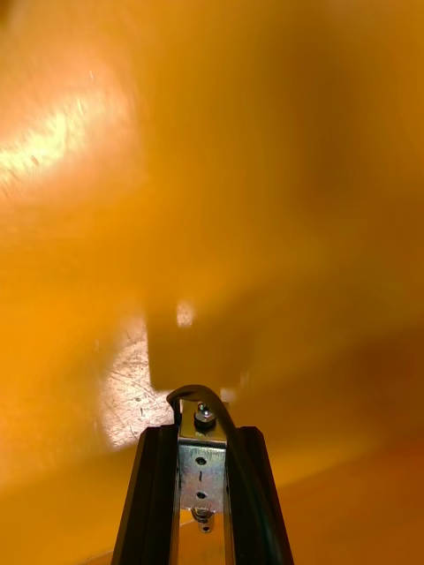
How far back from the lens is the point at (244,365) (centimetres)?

The depth is 11.0 centimetres.

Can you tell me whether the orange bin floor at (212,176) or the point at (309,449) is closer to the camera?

The orange bin floor at (212,176) is the nearer one.

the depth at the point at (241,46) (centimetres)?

I'd estimate 7.4 centimetres.

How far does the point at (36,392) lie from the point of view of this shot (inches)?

It's about 4.2 inches away.

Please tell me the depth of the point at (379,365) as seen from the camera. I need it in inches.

Roughly 4.5 inches.

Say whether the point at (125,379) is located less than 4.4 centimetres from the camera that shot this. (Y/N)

N

